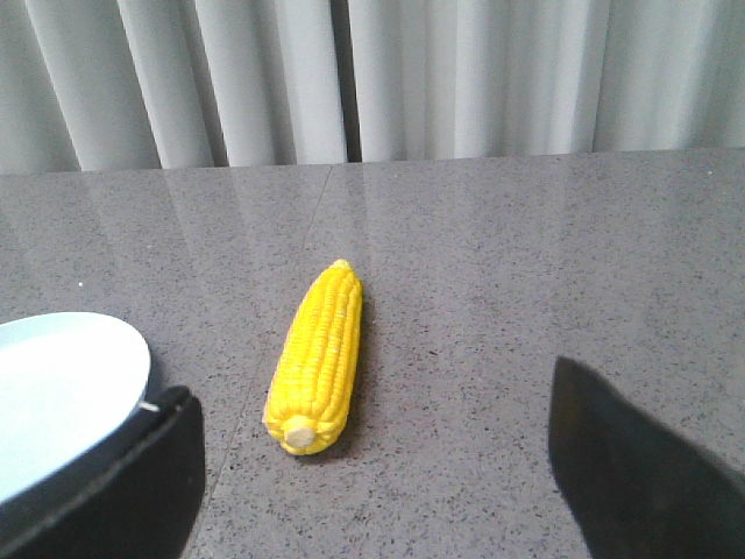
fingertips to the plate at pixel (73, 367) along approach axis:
263mm.
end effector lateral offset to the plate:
Left 216mm.
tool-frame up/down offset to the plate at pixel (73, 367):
Down 142mm.
